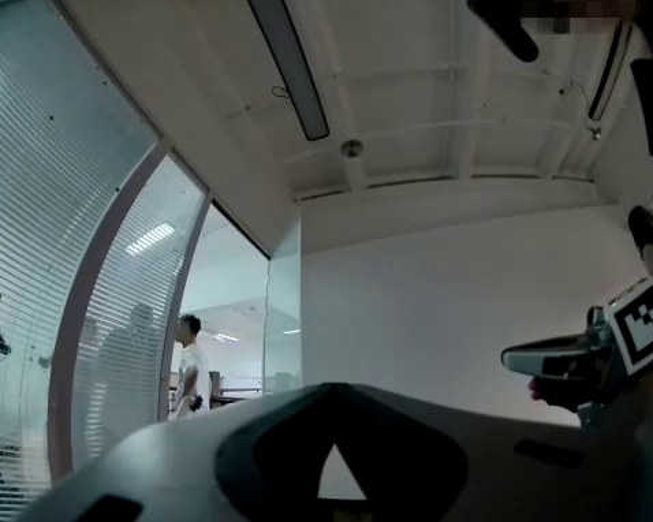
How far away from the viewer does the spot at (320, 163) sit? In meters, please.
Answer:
2.18 m
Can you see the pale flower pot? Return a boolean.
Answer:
false
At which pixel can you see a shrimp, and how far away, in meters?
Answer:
no shrimp in view
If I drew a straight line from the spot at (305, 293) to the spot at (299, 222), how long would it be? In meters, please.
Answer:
0.85 m
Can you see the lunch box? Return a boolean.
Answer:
false
